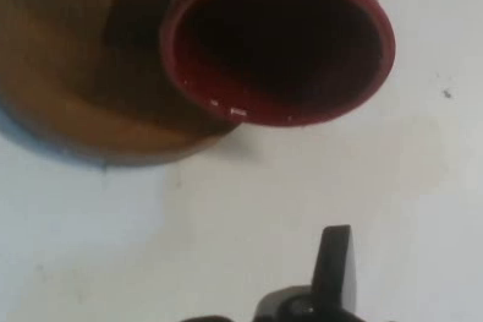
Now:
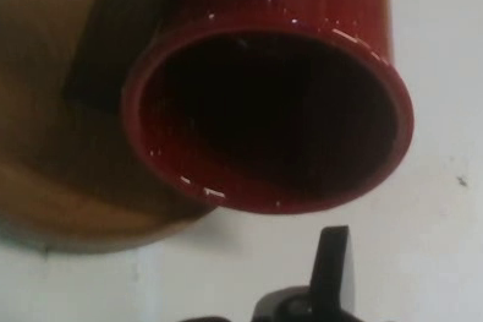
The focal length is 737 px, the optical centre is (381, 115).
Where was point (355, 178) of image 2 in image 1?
[352, 93]
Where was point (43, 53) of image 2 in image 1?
[82, 3]
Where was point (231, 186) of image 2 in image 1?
[251, 106]
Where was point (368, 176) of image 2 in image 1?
[362, 91]
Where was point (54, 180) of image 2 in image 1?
[106, 108]
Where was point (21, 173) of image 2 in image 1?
[79, 104]
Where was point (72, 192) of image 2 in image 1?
[122, 118]
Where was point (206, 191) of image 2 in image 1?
[230, 111]
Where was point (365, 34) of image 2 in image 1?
out of view
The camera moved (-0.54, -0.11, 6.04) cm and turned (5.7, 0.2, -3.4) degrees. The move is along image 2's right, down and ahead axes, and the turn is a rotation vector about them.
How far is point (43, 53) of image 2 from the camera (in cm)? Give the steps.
Match in image 1: (82, 3)
Lens distortion: small
Corrected for the turn = (82, 3) rotated by (-5.7, -0.2, 3.4) degrees = (87, 60)
Parallax in x = 87 - 43 = 44 px
Pixels from centre = 87 - 381 = -294 px
Depth = (focal length × move right - pixels from centre × move ahead) / parallax = (737 × (-0.54) - (-294) × 6.04) / 44 = (-397.98 - (-1775.76)) / 44 = 1377.78 / 44 = 31.3 cm
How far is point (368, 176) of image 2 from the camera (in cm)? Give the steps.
Match in image 1: (362, 91)
Lens distortion: small
Corrected for the turn = (362, 91) rotated by (-5.7, -0.2, 3.4) degrees = (359, 163)
Parallax in y = 163 - 176 = -13 px
Pixels from centre = 163 - 115 = 48 px
Depth = (focal length × move down - pixels from centre × move ahead) / parallax = (737 × (-0.11) - 48 × 6.04) / (-13) = (-81.07 - 289.92) / (-13) = -370.99 / (-13) = 28.5 cm
